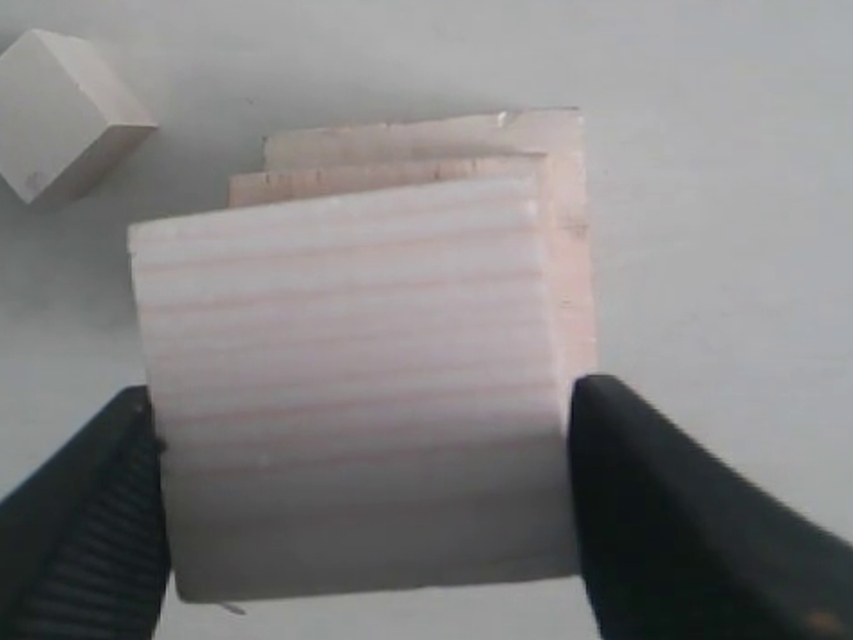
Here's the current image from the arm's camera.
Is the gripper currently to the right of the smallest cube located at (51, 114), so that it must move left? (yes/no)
Yes.
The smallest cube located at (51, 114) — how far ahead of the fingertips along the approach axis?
Roughly 17.4 cm.
